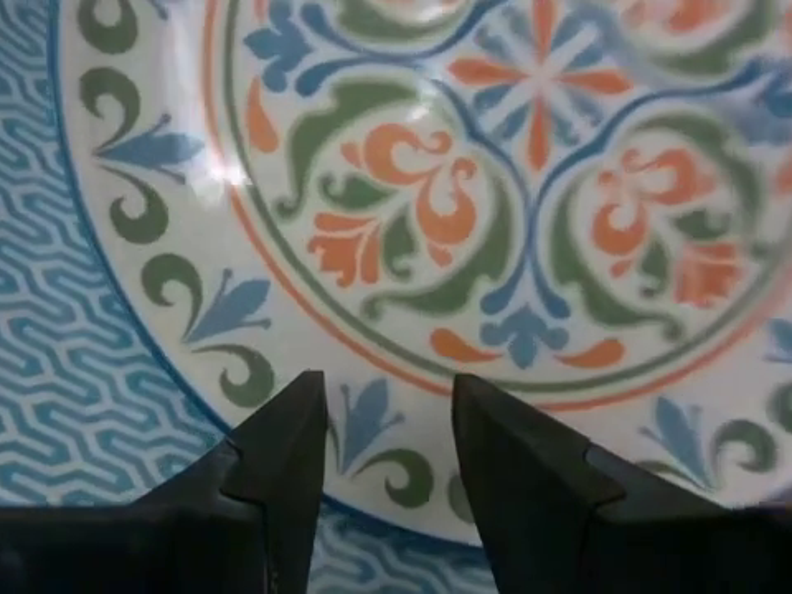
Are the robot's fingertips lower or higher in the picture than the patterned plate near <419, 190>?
lower
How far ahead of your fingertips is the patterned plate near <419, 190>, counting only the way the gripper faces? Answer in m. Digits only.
0.022
